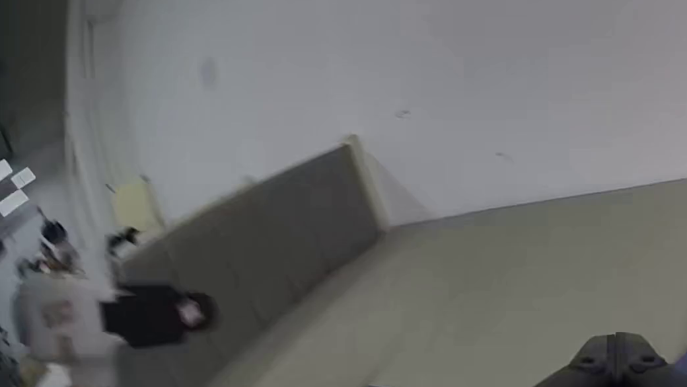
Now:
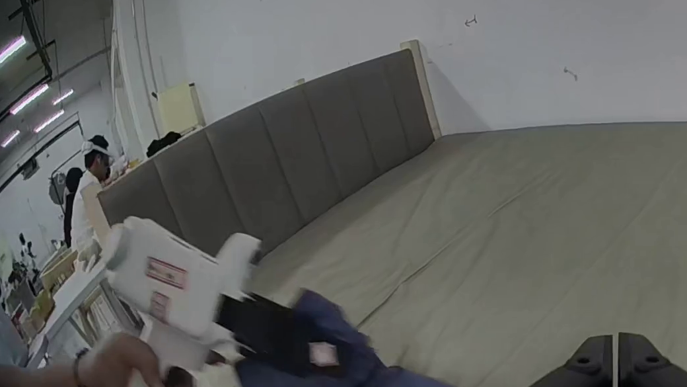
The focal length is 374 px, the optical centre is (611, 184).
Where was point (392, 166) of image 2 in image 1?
[344, 262]
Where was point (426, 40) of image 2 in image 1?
[364, 134]
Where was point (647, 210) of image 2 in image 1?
[587, 286]
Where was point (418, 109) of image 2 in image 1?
[363, 203]
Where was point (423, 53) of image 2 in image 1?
[362, 147]
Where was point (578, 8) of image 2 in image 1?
[505, 91]
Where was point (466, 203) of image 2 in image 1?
[415, 297]
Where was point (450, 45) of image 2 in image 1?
[387, 137]
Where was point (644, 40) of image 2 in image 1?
[571, 114]
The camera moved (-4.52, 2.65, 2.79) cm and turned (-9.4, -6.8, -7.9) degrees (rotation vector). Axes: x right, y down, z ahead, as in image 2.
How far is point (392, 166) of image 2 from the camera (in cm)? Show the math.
In image 1: (344, 262)
Lens distortion: too large to triangulate
Depth ≈ 111.7 cm
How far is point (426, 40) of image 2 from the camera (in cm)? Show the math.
In image 1: (364, 134)
Lens distortion: too large to triangulate
Depth ≈ 120.8 cm
